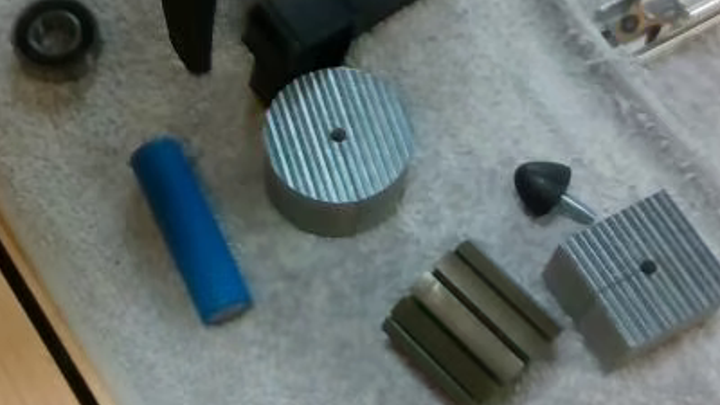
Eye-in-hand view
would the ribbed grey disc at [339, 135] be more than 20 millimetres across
yes
